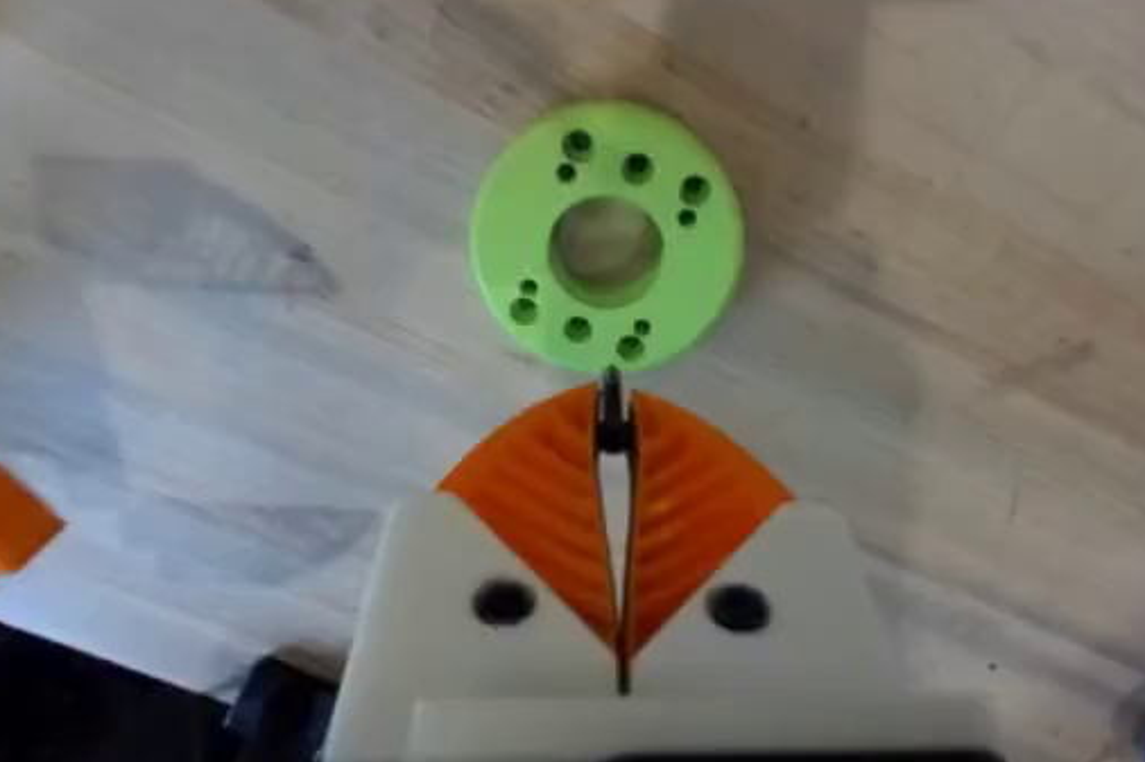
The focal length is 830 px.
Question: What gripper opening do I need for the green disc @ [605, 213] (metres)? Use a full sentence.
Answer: The true width of the green disc @ [605, 213] is 0.086 m.

